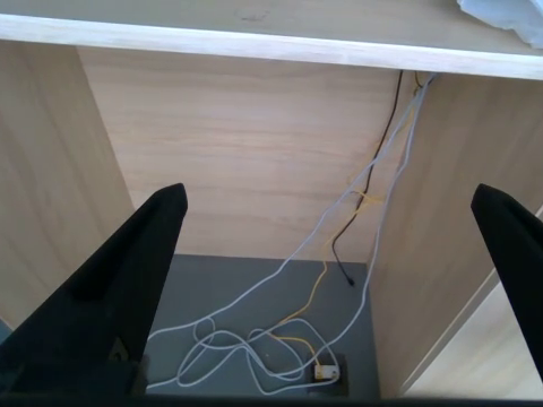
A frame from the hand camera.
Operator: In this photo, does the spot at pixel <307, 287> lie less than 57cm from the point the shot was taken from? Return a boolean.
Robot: false
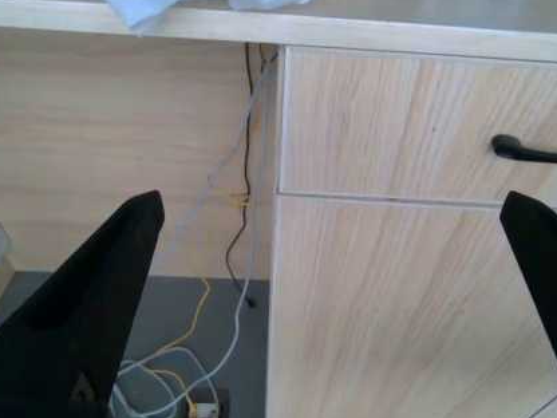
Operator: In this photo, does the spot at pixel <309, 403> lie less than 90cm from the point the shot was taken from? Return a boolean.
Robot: true
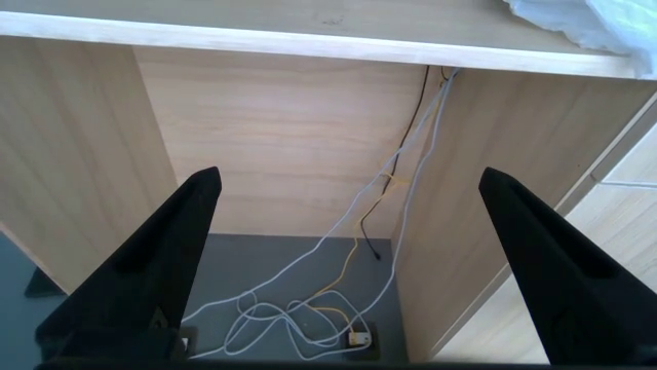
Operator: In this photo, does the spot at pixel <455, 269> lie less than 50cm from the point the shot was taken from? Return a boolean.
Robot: false
